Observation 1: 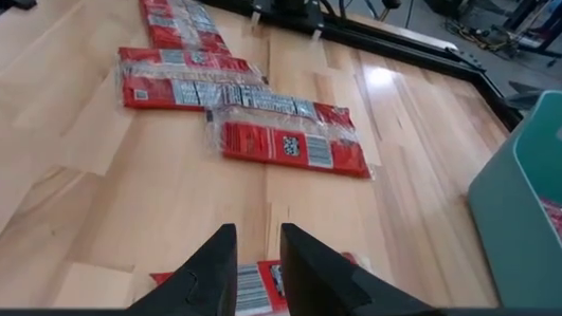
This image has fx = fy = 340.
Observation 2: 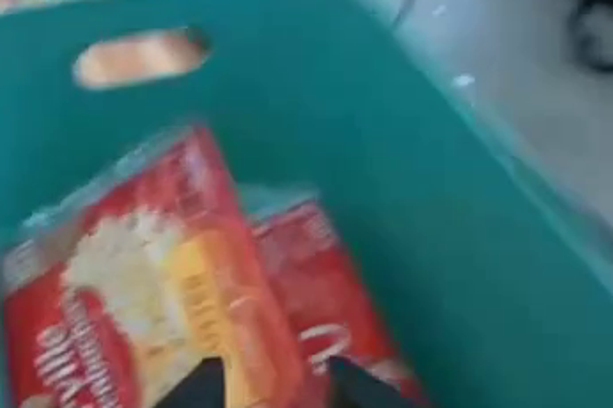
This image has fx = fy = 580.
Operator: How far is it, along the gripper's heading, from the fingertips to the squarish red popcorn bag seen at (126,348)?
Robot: 7.5 cm
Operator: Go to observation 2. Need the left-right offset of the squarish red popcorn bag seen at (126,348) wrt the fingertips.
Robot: 4.5 cm left
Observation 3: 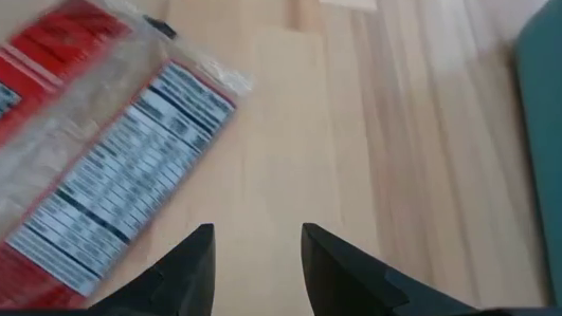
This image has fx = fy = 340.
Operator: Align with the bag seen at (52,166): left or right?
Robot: Left
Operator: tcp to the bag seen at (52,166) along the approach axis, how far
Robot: 4.5 cm
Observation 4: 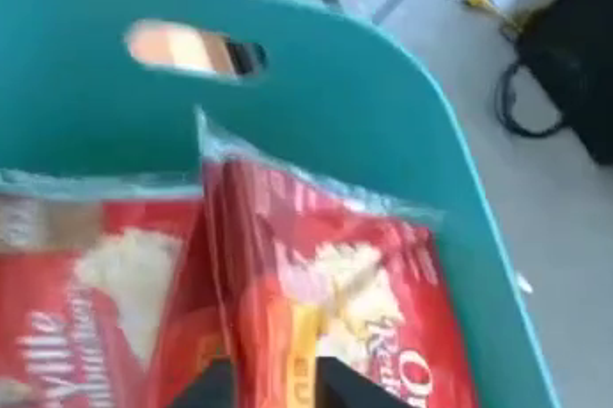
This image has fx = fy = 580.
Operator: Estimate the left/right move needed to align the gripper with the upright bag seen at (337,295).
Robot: 2.2 cm right
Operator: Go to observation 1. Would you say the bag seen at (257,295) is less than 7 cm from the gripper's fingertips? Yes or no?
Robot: No
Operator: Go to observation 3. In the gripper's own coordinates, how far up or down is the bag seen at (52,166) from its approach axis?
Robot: 0.8 cm up
